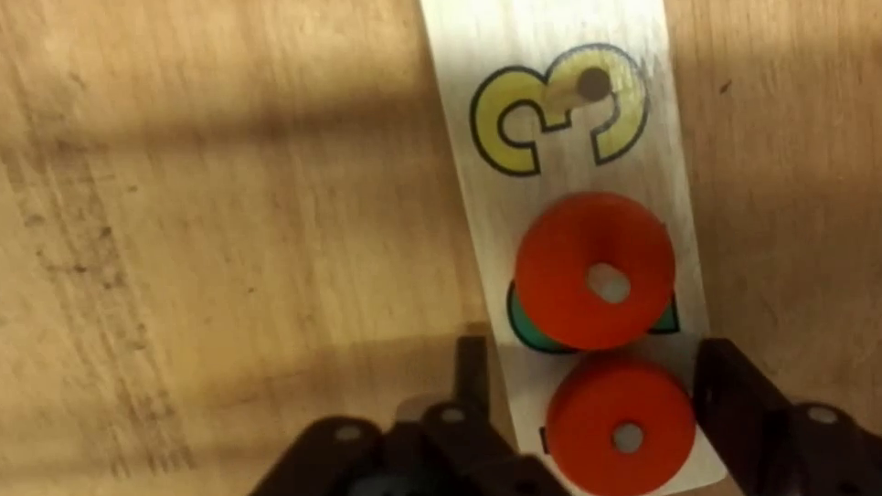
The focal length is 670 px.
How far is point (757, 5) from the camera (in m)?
0.16
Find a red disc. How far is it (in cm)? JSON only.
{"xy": [617, 468], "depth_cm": 16.1}
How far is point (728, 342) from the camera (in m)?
0.16
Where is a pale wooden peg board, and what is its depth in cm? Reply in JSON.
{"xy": [544, 6], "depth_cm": 15.7}
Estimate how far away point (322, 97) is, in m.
0.16
